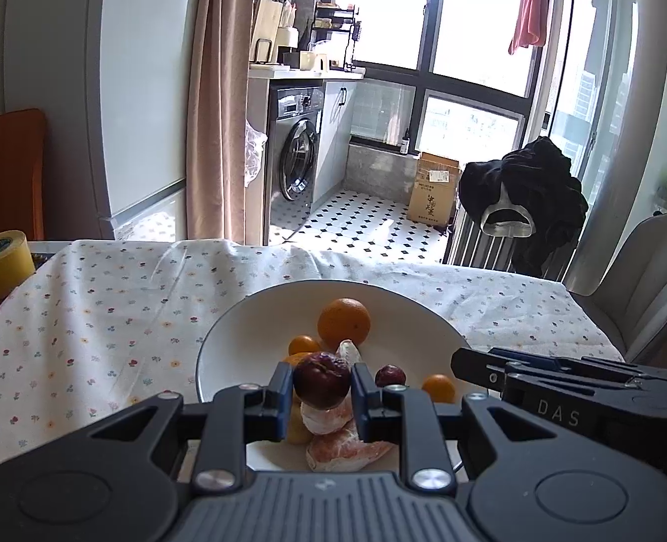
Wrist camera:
Question: Work out how far the table at 95,320 is from the camera's viewpoint. Measure in centimetres. A rough figure will do.
Answer: approximately 30 centimetres

Question: Camera distance of the dark red fruit at 322,381? Measure in centimetres. A rough figure will do.
Answer: approximately 13 centimetres

Question: How far does the camera sit from the white bowl at 224,345? Measure in centimetres. A rough figure will do.
Answer: approximately 26 centimetres

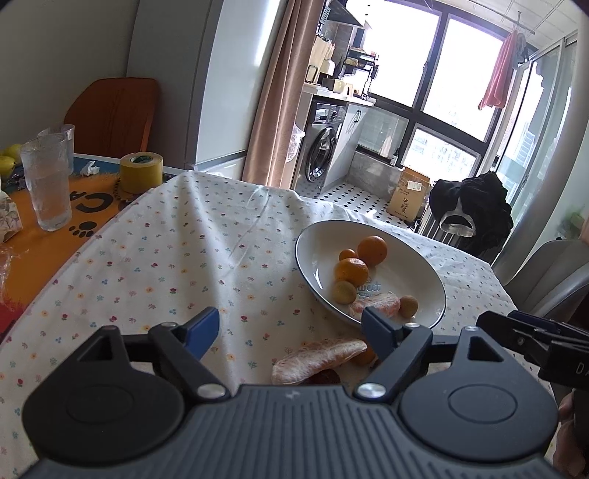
Question: Work out how far the small orange fruit at 365,356 is from the camera's viewpoint. Measure in centimetres. A rough figure will do.
Answer: approximately 24 centimetres

Question: Camera distance of the yellow tape roll at 141,172? Measure in centimetres. A rough figure will do.
Answer: approximately 39 centimetres

Question: How far does the camera sit from the white flower-print tablecloth at 177,258? Measure in centimetres. A rough figure will do.
Answer: approximately 31 centimetres

